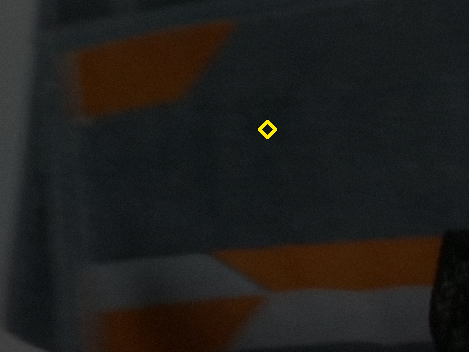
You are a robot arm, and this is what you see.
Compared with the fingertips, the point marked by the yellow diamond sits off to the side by 3.0 cm to the right.
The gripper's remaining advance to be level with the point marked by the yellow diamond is 8.5 cm.
